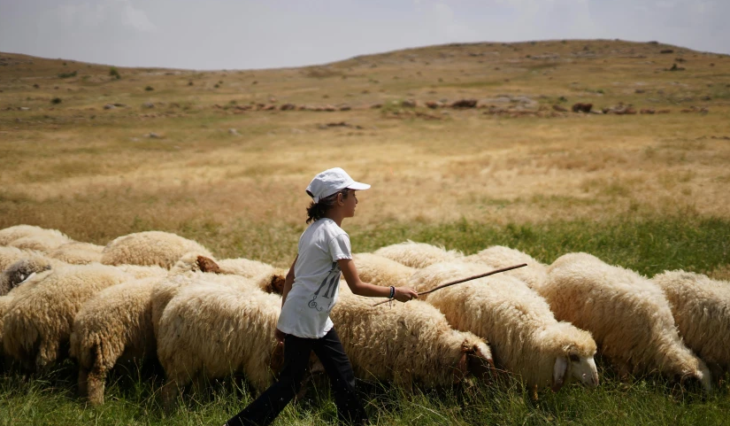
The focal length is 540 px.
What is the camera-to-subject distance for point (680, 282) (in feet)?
20.4

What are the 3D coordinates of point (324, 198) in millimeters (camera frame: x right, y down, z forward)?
(-329, -114, 4335)

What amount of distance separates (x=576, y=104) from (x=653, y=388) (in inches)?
1470

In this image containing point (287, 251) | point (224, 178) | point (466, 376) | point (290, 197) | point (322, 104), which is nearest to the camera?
point (466, 376)

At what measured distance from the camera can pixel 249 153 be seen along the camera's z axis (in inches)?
990

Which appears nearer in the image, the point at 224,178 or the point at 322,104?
the point at 224,178

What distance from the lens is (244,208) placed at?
48.4 feet

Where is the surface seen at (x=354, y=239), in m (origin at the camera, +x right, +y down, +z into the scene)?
(-0.23, 0.57, 11.56)

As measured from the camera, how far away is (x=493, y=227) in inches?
471

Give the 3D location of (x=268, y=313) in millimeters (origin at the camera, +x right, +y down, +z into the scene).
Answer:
(-980, 1025, 5455)

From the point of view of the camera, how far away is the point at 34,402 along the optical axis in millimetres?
5099

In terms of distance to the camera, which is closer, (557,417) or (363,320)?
(557,417)

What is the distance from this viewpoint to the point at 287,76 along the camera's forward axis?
64.7m

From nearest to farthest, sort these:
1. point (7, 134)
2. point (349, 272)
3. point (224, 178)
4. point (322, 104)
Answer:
point (349, 272) < point (7, 134) < point (224, 178) < point (322, 104)

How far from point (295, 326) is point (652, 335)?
12.7 ft

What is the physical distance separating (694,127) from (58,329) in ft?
74.9

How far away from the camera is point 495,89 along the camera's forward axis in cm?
5247

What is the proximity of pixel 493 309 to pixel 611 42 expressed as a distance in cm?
8523

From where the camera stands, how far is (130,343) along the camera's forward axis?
5.78 m

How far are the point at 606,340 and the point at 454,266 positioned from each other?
5.98ft

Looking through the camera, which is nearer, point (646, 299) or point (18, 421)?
point (18, 421)

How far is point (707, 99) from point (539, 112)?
17.6 meters

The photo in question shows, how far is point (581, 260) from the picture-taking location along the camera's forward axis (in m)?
6.68
